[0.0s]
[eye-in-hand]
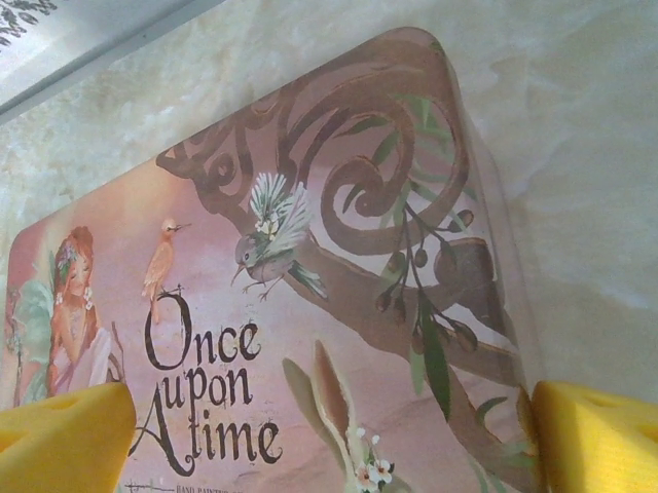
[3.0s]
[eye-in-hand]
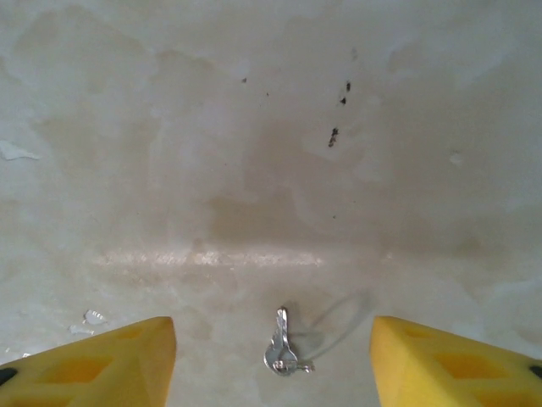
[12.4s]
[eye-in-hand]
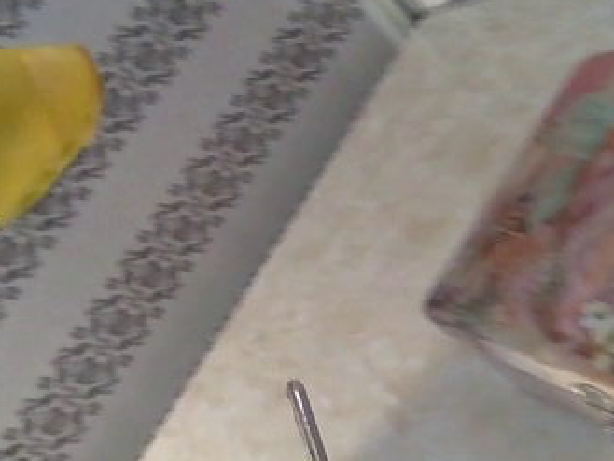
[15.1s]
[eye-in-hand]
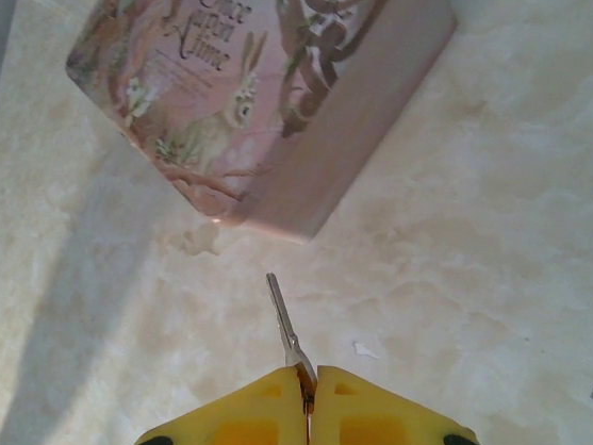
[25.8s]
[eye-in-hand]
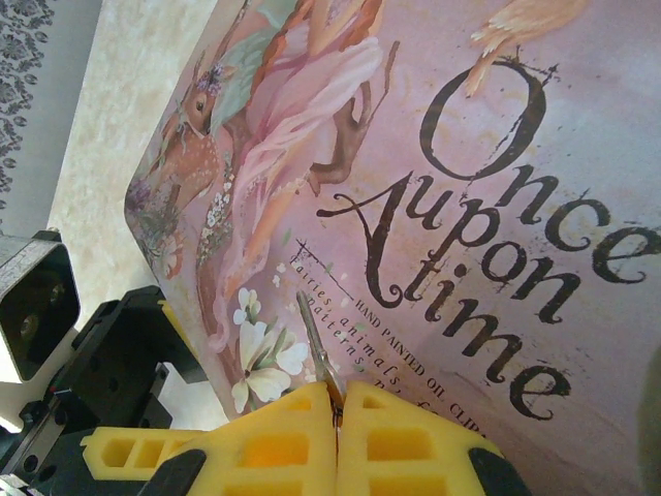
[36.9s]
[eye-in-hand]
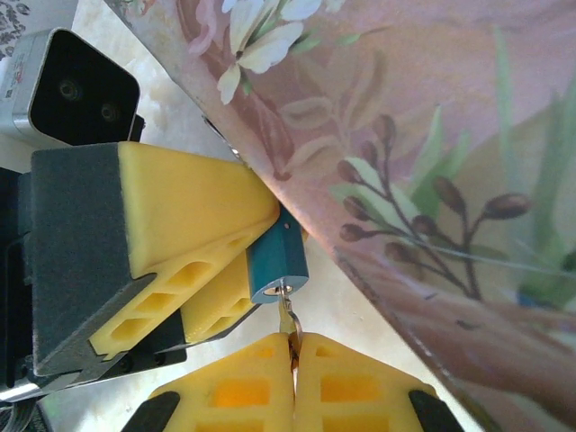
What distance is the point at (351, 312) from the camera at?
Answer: ~14.6 cm
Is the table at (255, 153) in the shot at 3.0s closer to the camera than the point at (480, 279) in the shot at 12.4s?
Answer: yes
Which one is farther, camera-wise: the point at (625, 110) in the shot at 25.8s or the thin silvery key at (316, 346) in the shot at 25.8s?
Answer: the thin silvery key at (316, 346) in the shot at 25.8s
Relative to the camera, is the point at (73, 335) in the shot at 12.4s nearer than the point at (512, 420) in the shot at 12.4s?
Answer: no
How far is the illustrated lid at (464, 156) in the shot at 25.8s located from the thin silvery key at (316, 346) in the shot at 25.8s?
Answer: ~5.7 cm
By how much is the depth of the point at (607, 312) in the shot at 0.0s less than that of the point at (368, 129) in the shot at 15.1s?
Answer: 10.3 cm
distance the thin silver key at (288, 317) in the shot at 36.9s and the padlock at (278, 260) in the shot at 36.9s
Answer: ~1.6 cm
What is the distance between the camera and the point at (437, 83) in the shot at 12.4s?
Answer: ~72.5 cm
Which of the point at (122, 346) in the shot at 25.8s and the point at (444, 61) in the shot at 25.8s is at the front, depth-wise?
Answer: the point at (444, 61) in the shot at 25.8s
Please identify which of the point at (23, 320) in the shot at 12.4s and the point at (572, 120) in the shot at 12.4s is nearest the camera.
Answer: the point at (572, 120) in the shot at 12.4s
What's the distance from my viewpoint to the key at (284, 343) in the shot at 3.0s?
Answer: ~13.5 cm
